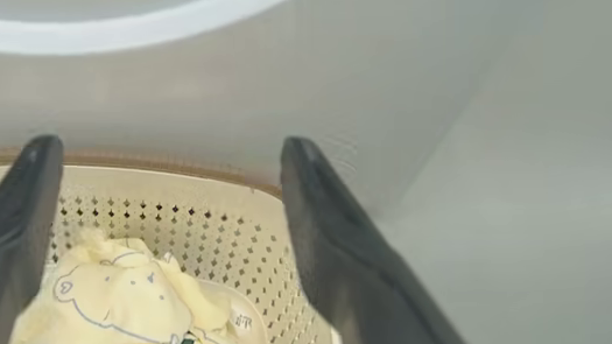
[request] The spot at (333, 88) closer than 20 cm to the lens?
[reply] no
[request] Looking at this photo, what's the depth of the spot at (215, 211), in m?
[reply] It's 0.42 m away.
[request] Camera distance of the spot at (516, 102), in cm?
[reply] It's roughly 70 cm from the lens.
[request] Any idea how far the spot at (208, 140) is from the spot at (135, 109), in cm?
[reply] About 6 cm apart.
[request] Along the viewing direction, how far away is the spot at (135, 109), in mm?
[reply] Estimated at 376 mm.
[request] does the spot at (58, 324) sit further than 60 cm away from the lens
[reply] no
